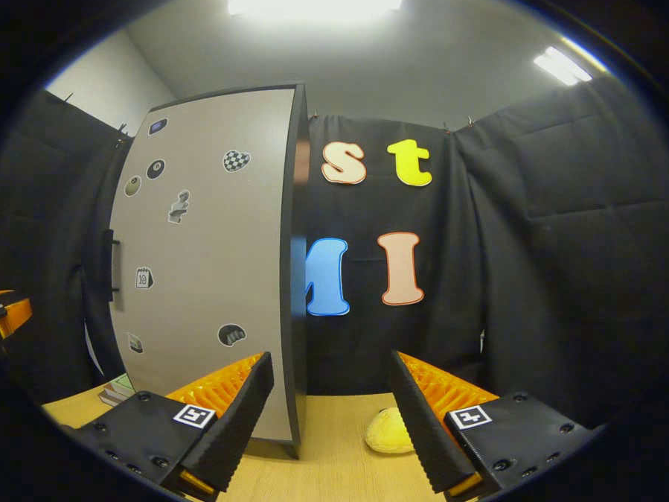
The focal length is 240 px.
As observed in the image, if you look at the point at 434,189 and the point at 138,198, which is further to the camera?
the point at 434,189

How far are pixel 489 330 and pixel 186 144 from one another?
41.36 inches

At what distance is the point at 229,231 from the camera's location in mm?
340

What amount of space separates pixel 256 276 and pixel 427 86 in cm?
139.1

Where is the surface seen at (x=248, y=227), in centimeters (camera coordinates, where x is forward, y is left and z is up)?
(34.5, 13.2, 4.1)

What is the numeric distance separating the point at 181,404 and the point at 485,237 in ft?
3.092

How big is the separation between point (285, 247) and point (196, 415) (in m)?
0.300

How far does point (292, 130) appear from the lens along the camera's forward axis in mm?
376

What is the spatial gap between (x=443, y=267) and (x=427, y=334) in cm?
29.0

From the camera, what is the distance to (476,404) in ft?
0.211

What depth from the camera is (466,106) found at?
939mm

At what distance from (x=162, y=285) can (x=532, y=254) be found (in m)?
0.972

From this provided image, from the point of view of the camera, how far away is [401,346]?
29.98 inches

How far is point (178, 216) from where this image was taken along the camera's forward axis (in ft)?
1.086

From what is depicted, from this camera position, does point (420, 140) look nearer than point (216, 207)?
No

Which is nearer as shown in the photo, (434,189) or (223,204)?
(223,204)

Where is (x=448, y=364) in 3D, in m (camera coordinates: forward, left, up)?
(0.742, -0.441, -0.493)

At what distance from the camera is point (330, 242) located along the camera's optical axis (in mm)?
803

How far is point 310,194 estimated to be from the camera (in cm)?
85.4

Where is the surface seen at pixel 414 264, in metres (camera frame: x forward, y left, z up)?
(0.827, -0.293, -0.056)

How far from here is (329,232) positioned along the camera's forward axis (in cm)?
82.5
